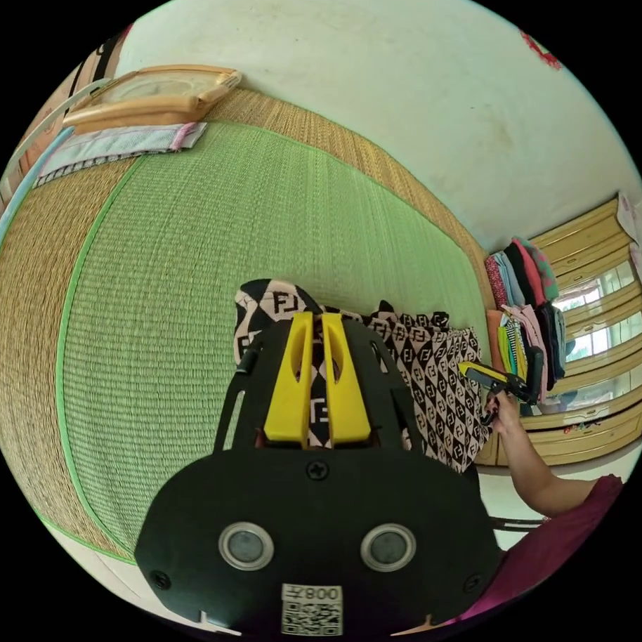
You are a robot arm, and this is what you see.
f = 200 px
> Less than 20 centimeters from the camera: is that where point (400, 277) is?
Nope
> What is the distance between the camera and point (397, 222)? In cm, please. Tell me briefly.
Its depth is about 50.1 centimeters.
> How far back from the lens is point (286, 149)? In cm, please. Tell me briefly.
I'd estimate 34.9 centimeters.
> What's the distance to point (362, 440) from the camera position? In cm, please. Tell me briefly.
That's 6.1 centimeters.
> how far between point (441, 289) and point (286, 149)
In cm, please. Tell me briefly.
Just about 57.9 centimeters.
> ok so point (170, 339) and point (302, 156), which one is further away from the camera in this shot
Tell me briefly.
Point (302, 156).
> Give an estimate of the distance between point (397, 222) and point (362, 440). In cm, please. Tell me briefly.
Roughly 58.5 centimeters in a straight line.
